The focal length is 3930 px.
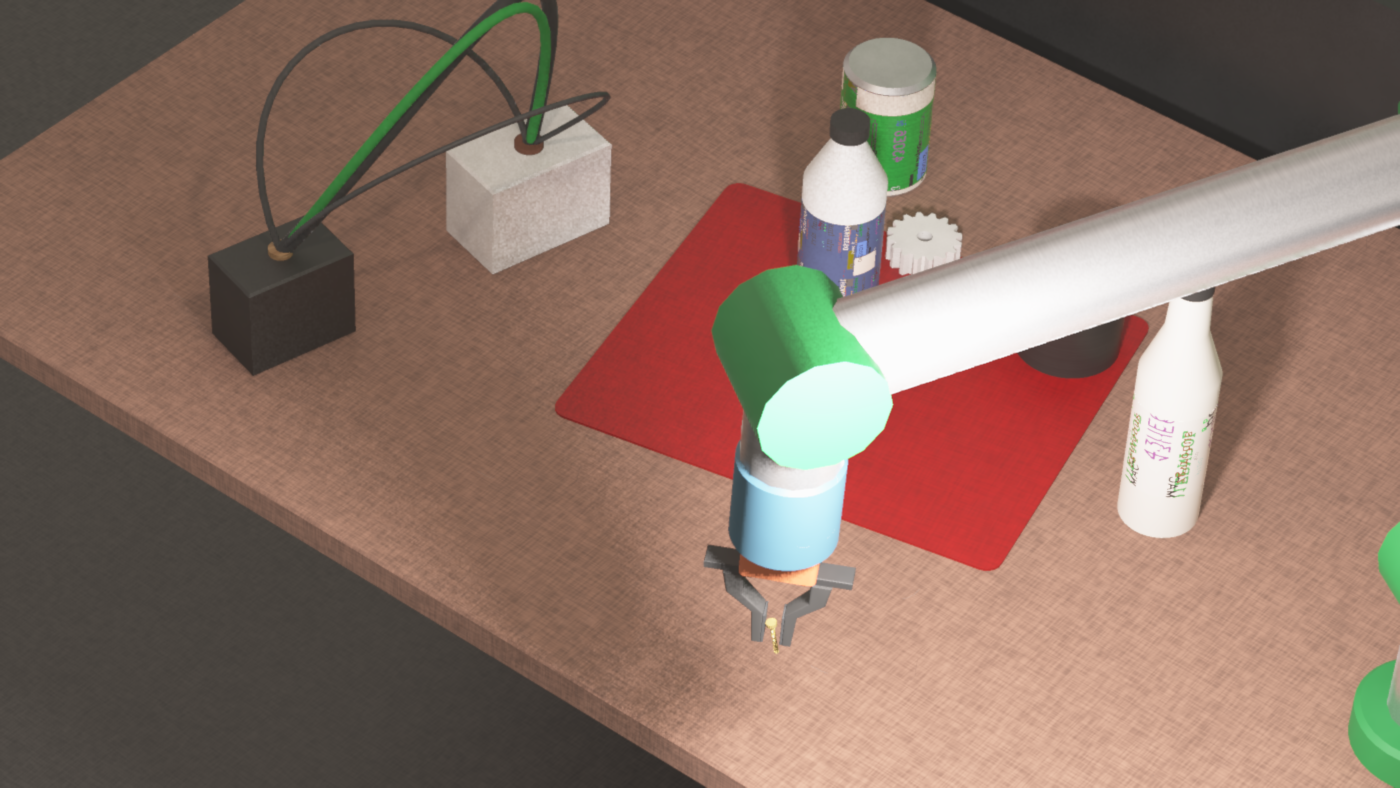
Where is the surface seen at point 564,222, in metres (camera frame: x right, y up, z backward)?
(-0.106, 0.135, -3.080)

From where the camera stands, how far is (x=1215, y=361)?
278.6 cm

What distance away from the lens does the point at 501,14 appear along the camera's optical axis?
113.27 inches

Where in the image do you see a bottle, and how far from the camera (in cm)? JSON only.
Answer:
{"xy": [844, 206], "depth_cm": 293.7}

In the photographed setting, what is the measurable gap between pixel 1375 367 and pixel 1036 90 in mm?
414

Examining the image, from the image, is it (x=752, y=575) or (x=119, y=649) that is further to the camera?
(x=119, y=649)

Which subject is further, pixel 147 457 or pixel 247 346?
pixel 147 457

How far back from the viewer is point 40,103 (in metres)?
4.434

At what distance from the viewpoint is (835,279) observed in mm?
2985

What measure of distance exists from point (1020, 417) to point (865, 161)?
22.7 centimetres

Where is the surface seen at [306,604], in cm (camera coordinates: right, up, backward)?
(-38.7, -20.7, -385.9)

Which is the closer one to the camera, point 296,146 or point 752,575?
point 752,575

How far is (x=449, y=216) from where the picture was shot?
3.086 metres

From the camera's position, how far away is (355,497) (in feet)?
9.423

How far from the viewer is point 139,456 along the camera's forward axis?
4.008 metres

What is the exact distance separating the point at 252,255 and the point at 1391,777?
925 mm

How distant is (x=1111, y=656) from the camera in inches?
109.47

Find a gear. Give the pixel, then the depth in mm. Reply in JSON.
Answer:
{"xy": [922, 243], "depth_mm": 3079}

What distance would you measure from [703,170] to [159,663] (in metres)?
0.924
